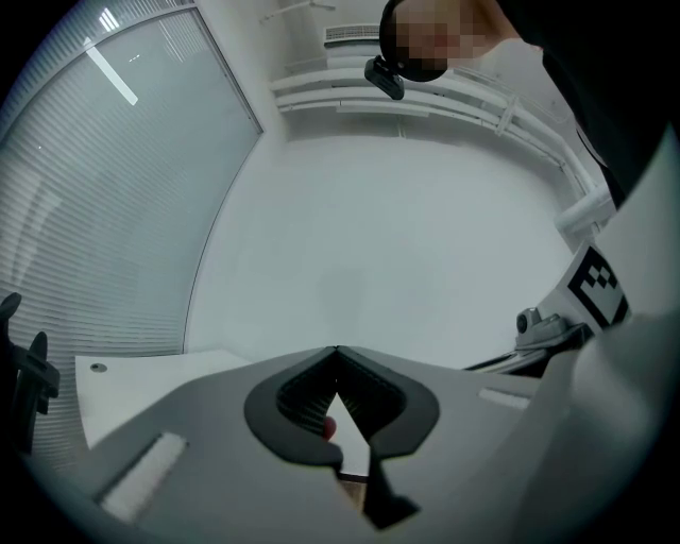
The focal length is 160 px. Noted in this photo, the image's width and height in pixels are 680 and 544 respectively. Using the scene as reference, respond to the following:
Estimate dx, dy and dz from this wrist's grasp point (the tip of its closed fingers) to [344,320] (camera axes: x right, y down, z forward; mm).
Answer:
(28, 213, 719)

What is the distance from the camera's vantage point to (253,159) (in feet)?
3.092

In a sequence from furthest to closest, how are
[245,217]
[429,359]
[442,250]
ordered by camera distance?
[245,217], [442,250], [429,359]

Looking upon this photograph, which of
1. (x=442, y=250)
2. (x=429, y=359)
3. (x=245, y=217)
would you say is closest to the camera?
(x=429, y=359)

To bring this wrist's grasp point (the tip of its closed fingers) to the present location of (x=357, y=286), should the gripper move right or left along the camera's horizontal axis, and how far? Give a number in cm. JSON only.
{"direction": "right", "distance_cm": 9.8}

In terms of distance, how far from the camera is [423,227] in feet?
2.904

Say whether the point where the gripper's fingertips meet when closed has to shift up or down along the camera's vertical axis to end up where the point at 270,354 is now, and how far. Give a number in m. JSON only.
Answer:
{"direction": "down", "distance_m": 0.439}

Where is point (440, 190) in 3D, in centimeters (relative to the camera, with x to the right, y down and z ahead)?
(70.5, -55.1, 92.7)

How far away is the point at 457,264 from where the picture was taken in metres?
0.807

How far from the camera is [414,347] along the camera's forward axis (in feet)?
2.436

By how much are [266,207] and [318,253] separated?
0.570 m

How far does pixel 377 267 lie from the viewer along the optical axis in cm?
87.0

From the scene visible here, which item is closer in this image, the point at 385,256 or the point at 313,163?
the point at 385,256

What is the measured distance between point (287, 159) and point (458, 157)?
4.748 feet

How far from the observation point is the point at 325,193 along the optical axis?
103.6cm

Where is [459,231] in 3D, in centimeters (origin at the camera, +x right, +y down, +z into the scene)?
(76.0, -24.7, 84.8)

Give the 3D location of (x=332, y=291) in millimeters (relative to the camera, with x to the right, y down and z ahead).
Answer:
(-33, 117, 875)

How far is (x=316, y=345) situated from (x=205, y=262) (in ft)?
2.540

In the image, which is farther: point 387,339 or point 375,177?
point 375,177

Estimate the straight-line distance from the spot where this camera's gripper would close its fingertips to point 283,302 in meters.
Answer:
0.866

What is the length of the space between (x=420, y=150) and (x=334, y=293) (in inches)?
51.47

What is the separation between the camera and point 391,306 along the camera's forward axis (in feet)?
2.664

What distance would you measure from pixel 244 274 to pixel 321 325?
61.2 cm

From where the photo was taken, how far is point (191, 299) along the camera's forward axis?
67.5 centimetres

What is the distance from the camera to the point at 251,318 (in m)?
0.904

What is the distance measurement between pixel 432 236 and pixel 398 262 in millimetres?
279

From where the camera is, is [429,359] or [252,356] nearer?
[429,359]
